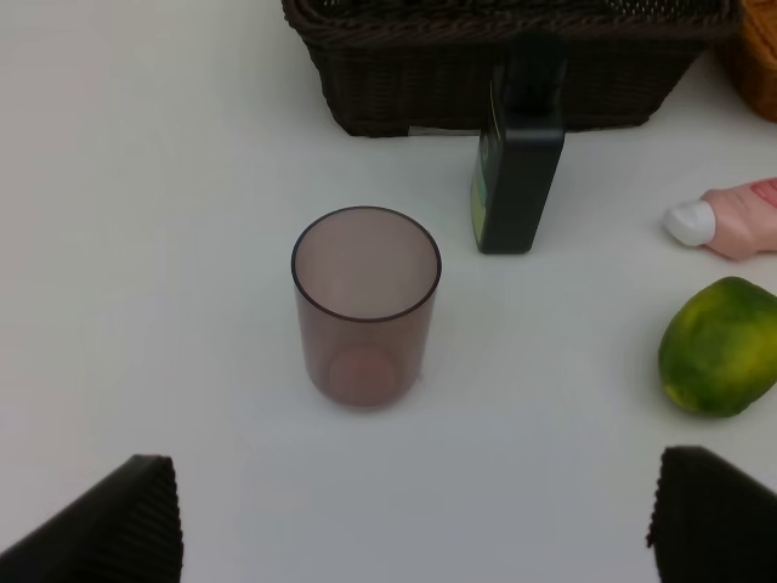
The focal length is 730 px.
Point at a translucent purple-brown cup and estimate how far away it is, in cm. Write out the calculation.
Position in the image: (366, 305)
Endpoints: (296, 292), (430, 321)
Span in the image = sqrt((430 - 296)**2 + (321 - 292)**2) = 137 px
True span ~ 7.0 cm
Distance = focal length * true span / span in the image = 730 * 7.0 / 137 = 37.3 cm
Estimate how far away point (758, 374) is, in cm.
39.3
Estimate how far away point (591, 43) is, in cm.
51.4
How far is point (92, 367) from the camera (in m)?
0.438
